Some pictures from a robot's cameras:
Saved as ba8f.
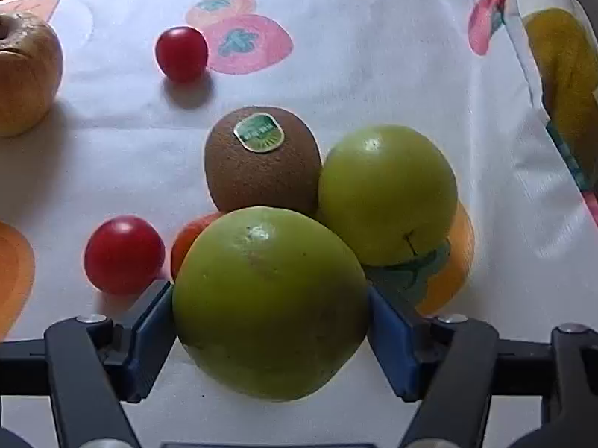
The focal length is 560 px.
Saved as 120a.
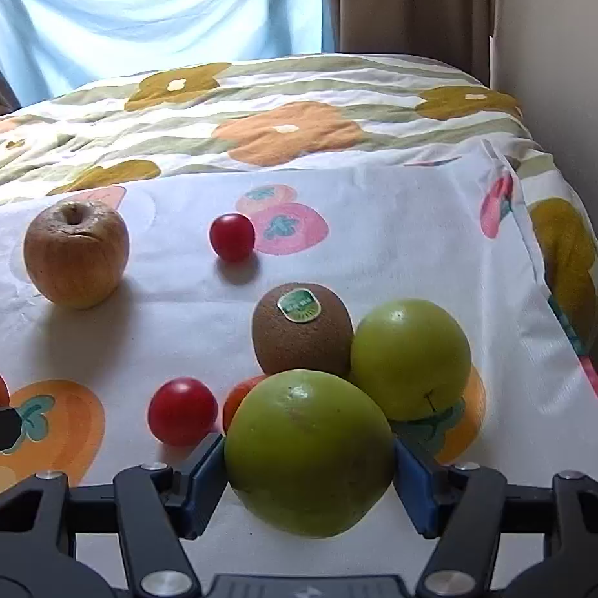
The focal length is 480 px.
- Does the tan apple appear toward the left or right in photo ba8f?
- Left
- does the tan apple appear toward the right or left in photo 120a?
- Left
